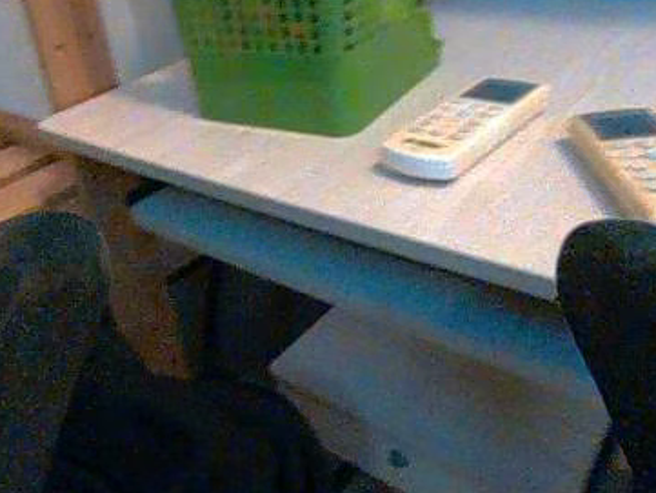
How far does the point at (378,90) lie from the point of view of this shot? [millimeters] 479 mm.
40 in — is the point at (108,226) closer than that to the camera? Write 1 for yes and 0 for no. 1
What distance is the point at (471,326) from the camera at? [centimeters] 39.9 cm.
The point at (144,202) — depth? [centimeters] 55.4 cm.
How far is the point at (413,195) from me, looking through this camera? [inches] 15.6 in.
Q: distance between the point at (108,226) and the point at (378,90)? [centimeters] 26.9 cm.
